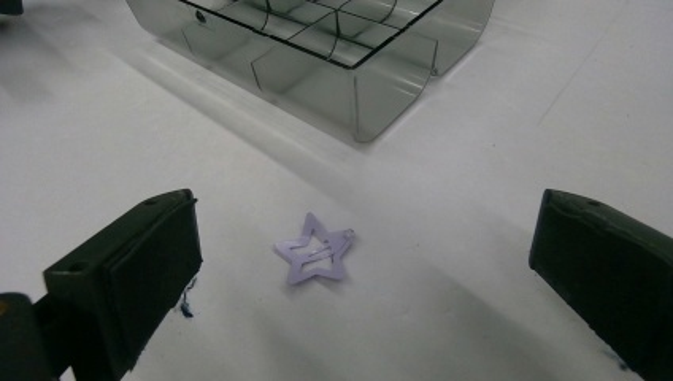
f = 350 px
(1) Order the point at 565,40 and the point at 342,234 by distance to the camera: which is closest?
Solution: point at 342,234
(2) Estimate the camera's range to the point at 630,94. I need it in millimeters.
Solution: 162
(3) What's the z-distance of the point at 473,261 from the camera (millimeters)?
Solution: 118
(4) What's the camera depth reading for the point at 562,35 (millimeters)?
Solution: 196
(5) i need the depth for the point at 376,202
I need it in millimeters.
Solution: 136
(6) Say how far the point at 562,35 is from the point at 657,196. I need it in millimeters.
Solution: 114
(7) Camera-to-point at 657,196 range (millimeters)?
Solution: 128
